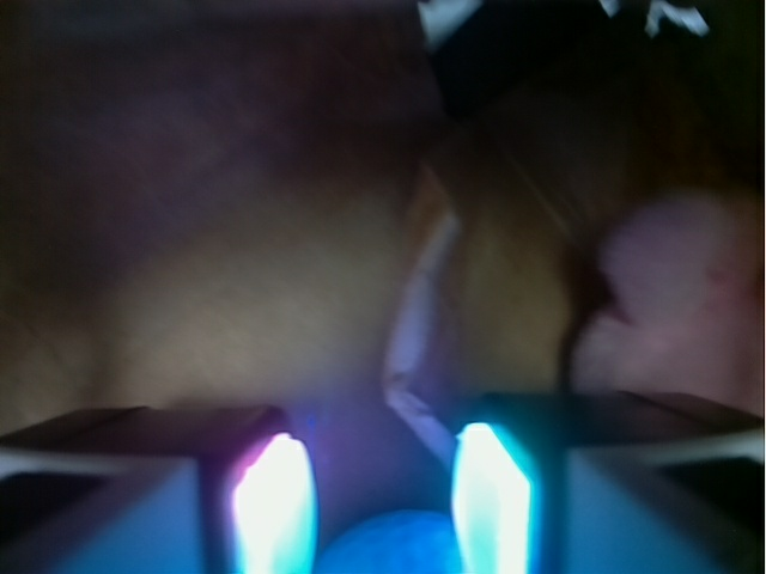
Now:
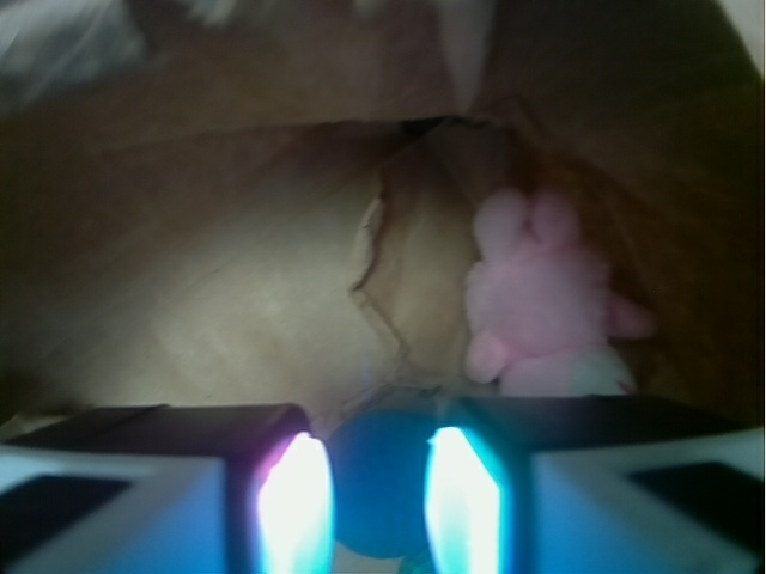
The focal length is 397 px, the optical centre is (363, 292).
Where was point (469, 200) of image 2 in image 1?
[553, 218]
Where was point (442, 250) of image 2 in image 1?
[521, 299]
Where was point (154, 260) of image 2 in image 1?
[39, 348]
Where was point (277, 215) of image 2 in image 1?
[249, 258]
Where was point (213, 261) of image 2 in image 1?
[142, 342]
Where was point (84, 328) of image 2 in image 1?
out of view
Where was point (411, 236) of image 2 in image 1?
[474, 279]
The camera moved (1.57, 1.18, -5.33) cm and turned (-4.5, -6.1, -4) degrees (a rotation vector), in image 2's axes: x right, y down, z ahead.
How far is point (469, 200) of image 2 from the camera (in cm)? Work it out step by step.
Match in image 1: (553, 218)
Lens distortion: small
Corrected for the turn = (553, 218) rotated by (4.5, 6.1, 4) degrees = (618, 196)
Shift in x = 618 - 469 = 149 px
Pixels from centre = 618 - 363 = 255 px
Depth = (focal length * move right - pixels from centre * move ahead) / shift = (397 * 1.57 - 255 * (-5.33)) / 149 = (623.29 - (-1359.15)) / 149 = 1982.44 / 149 = 13.3 cm
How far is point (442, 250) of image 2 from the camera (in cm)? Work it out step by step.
Match in image 1: (521, 299)
Lens distortion: small
Corrected for the turn = (521, 299) rotated by (4.5, 6.1, 4) degrees = (573, 280)
Shift in x = 573 - 442 = 131 px
Pixels from centre = 573 - 363 = 210 px
Depth = (focal length * move right - pixels from centre * move ahead) / shift = (397 * 1.57 - 210 * (-5.33)) / 131 = (623.29 - (-1119.3)) / 131 = 1742.59 / 131 = 13.3 cm
